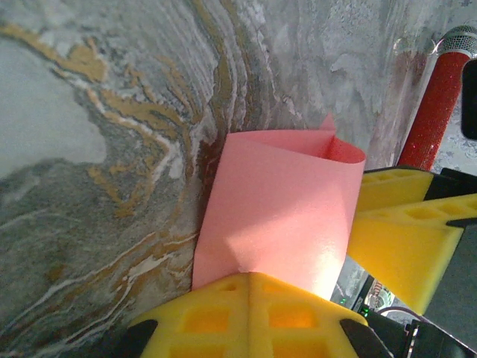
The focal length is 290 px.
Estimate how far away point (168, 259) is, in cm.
6.8
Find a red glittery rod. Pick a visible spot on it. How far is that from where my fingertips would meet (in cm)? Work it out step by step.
Where the fingertips would meet: pixel (246, 289), depth ≈ 9.3 cm
Red glittery rod: pixel (433, 104), depth ≈ 37.0 cm
Forward = object depth - fingertip depth = 37.0 - 9.3 = 27.7 cm
Right of the fingertips ≈ 24.3 cm
Down from the fingertips ≈ -13.1 cm
Distance = √(forward² + right² + down²) = √(27.7² + 24.3² + (-13.1)²) = 39.1 cm
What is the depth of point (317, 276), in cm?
11.9
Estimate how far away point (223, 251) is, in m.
0.082
